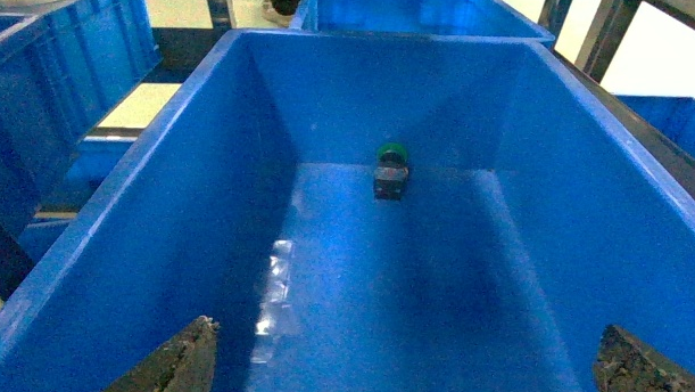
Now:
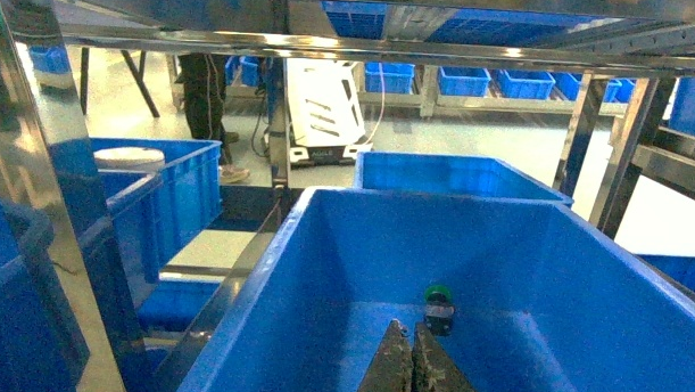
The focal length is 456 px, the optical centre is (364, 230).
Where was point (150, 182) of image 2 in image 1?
[30, 28]
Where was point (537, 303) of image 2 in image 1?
[502, 160]
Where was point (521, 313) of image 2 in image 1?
[484, 171]
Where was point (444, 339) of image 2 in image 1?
[394, 202]
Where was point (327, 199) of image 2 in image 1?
[257, 46]
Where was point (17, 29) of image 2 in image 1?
out of view
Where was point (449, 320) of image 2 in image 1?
[402, 183]
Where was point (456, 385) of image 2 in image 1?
on the gripper
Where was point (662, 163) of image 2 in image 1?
out of view
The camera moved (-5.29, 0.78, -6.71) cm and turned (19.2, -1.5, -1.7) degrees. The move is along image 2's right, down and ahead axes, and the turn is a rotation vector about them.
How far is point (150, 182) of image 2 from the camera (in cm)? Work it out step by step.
Match in image 1: (30, 28)
Lens distortion: small
Corrected for the turn = (30, 28) rotated by (-19.2, 1.5, 1.7) degrees = (78, 186)
Shift in x = 78 - 150 = -72 px
Pixels from centre = 78 - 364 = -286 px
Depth = (focal length * move right - pixels from centre * move ahead) / shift = (456 * (-5.29) - (-286) * (-6.71)) / (-72) = (-2412.24 - 1919.06) / (-72) = -4331.3 / (-72) = 60.2 cm
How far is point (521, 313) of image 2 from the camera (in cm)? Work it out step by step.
Match in image 1: (484, 171)
Lens distortion: small
Corrected for the turn = (484, 171) rotated by (-19.2, 1.5, 1.7) degrees = (498, 330)
Shift in x = 498 - 521 = -23 px
Pixels from centre = 498 - 364 = 134 px
Depth = (focal length * move right - pixels from centre * move ahead) / shift = (456 * (-5.29) - 134 * (-6.71)) / (-23) = (-2412.24 - (-899.14)) / (-23) = -1513.1 / (-23) = 65.8 cm
